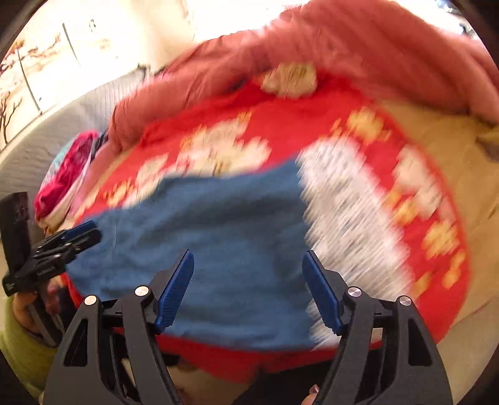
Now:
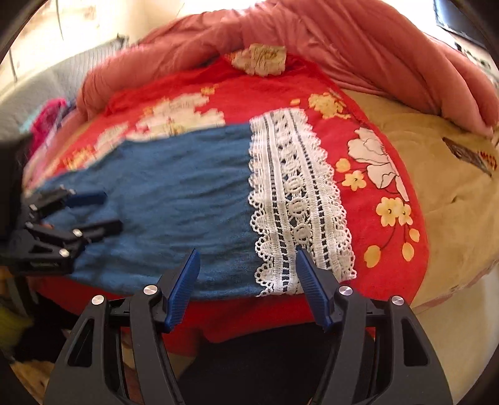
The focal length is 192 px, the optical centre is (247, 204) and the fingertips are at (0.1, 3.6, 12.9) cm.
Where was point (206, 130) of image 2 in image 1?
[253, 164]
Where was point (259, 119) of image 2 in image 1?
[307, 153]
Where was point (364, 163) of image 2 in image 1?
[412, 190]
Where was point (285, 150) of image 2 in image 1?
[337, 190]
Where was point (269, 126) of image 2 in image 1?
[317, 161]
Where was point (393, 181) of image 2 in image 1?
[439, 204]
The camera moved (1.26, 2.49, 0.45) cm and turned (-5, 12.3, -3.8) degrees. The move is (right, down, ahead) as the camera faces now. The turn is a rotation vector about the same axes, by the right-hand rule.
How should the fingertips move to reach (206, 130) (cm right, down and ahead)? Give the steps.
Same point in image 1: (253, 164)
Lens distortion: too large to triangulate
Depth: about 24.6 cm
Right of the camera: about -5.7 cm
Down from the camera: about -10.3 cm
Offset = (right, down, depth) - fingertips = (-5.7, -10.3, 24.6) - (0.1, 3.6, 12.9) = (-5.8, -13.9, 11.7) cm
Between the fingers? no
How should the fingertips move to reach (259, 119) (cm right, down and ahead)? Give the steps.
Same point in image 1: (307, 153)
Lens distortion: too large to triangulate
Depth: about 22.6 cm
Right of the camera: about 1.5 cm
Down from the camera: about -10.8 cm
Offset = (right, down, depth) - fingertips = (1.5, -10.8, 22.6) - (0.1, 3.6, 12.9) = (1.4, -14.4, 9.7) cm
Between the fingers? no
